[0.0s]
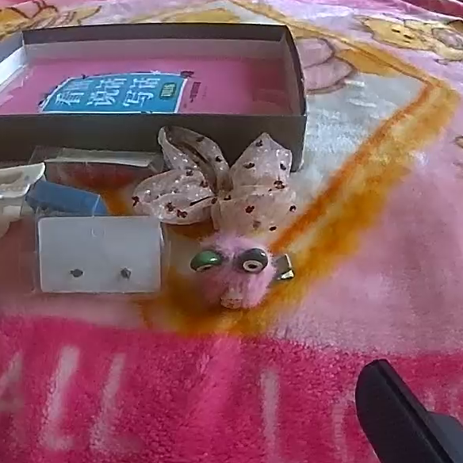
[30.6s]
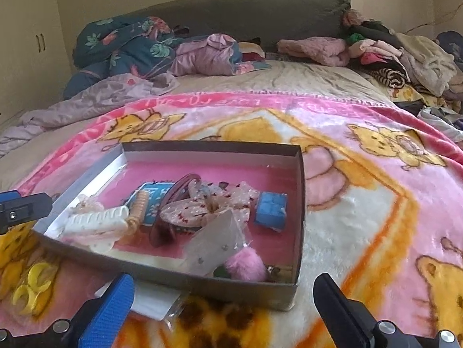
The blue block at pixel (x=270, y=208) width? 3 cm.
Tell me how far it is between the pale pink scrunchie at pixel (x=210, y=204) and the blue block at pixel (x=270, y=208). 6 cm.
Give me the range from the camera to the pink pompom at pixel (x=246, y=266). 18 cm.
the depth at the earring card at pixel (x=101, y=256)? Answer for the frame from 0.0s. 25 cm.
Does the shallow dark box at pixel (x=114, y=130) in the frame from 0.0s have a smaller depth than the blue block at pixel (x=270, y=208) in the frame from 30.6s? No.
